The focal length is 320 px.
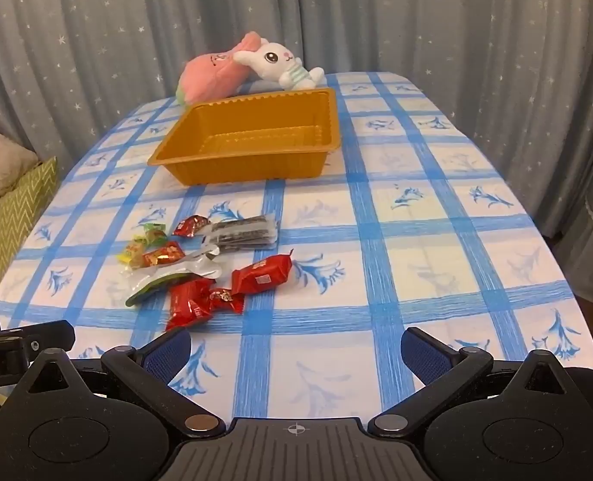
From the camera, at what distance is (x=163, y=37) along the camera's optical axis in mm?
779

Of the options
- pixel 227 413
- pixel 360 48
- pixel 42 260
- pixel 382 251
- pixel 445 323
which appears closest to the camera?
pixel 227 413

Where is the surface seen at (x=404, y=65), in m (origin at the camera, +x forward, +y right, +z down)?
(0.853, 0.333, -0.543)

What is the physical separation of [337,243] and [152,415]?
31.1 centimetres

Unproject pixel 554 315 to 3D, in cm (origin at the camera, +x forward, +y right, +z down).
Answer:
(24.2, 26.1, 7.3)

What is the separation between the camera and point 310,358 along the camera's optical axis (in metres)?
0.259

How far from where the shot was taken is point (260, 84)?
815 millimetres

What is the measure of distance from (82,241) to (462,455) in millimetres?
513

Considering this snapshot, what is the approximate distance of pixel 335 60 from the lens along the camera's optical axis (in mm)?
816

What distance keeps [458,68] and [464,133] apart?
0.279m

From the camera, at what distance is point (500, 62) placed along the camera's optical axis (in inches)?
32.34

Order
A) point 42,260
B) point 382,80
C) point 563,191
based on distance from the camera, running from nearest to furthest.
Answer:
point 42,260
point 382,80
point 563,191

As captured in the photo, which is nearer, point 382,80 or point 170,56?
point 382,80

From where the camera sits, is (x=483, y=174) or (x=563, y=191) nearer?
(x=483, y=174)

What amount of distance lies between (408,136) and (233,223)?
342mm

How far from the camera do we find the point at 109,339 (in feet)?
0.942

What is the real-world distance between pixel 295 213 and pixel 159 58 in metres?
0.791

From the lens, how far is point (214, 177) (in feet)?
1.499

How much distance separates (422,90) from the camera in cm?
89.6

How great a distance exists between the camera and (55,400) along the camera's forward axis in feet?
0.166

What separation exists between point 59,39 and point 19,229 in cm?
63.6

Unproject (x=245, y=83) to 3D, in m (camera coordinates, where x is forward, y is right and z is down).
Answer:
(0.828, -0.141, -0.442)
